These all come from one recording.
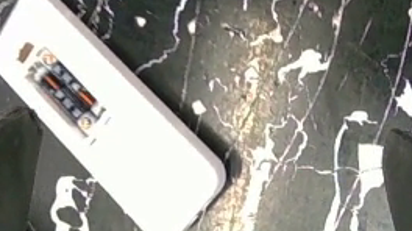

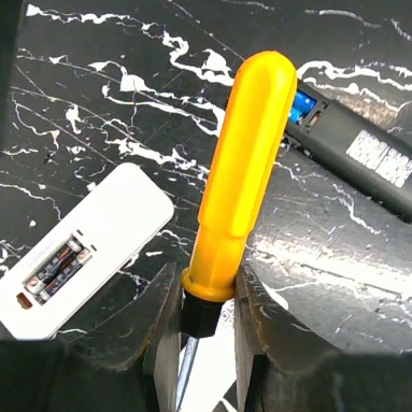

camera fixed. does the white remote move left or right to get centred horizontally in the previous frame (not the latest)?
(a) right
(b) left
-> (a)
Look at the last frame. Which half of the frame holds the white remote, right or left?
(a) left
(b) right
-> (a)
